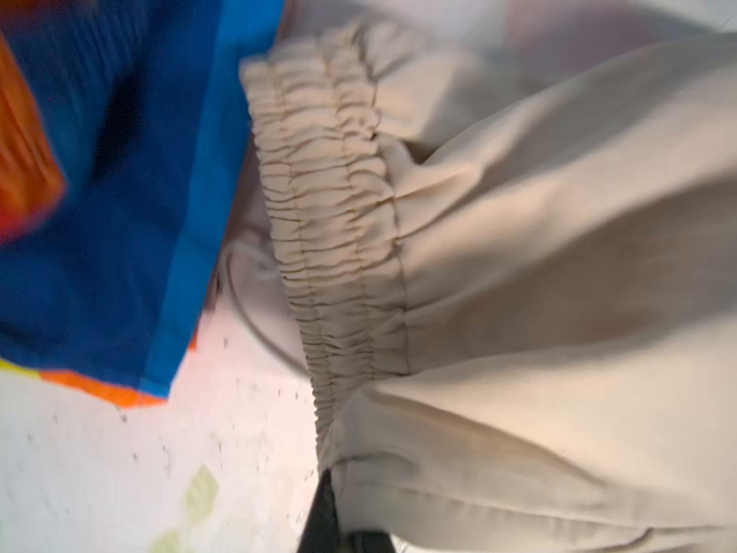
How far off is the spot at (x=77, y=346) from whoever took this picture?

13.6 cm.

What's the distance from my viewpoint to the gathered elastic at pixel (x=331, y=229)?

12.5 cm.

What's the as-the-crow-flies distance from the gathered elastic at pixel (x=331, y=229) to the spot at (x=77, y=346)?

13.5 cm.

